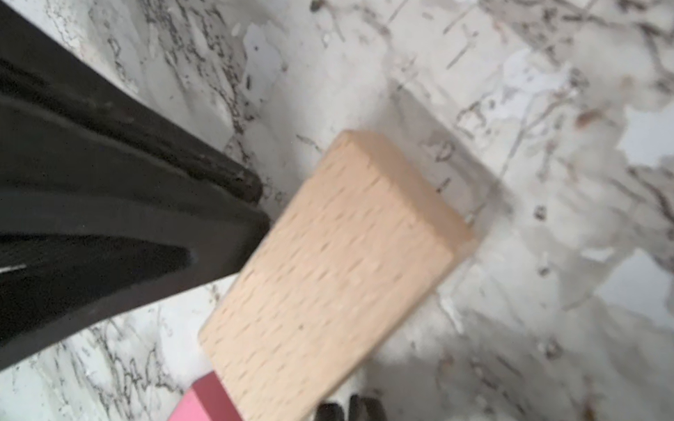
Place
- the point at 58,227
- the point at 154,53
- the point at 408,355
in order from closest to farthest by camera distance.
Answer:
the point at 58,227, the point at 408,355, the point at 154,53

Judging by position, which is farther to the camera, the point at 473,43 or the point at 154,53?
the point at 154,53

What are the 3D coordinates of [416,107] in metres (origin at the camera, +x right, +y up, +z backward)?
(0.016, 0.019, -0.091)

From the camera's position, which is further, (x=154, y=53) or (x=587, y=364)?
(x=154, y=53)

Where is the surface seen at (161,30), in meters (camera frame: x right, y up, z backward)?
(-0.050, 0.048, -0.129)

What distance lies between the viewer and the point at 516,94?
81 mm

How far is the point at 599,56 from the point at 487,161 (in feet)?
0.08

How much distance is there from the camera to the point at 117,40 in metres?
0.14

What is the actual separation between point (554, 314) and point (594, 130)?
3.0cm

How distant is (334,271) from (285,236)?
0.01 meters

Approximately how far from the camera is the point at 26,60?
7.2 cm

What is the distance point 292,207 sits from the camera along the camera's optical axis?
8.8 cm

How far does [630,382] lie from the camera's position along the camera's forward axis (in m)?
0.08

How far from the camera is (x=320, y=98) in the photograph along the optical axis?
10.2cm

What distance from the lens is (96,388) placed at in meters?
0.16

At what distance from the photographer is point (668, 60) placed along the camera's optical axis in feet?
0.23

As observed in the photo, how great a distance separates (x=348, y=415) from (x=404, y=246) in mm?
38

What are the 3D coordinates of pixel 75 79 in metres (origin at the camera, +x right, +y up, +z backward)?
(-0.045, 0.021, -0.078)

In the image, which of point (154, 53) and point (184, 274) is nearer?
point (184, 274)

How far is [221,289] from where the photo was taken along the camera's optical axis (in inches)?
4.92

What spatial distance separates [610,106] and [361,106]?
4.6 cm

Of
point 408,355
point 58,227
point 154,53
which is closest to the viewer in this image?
point 58,227

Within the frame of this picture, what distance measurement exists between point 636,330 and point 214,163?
0.08m
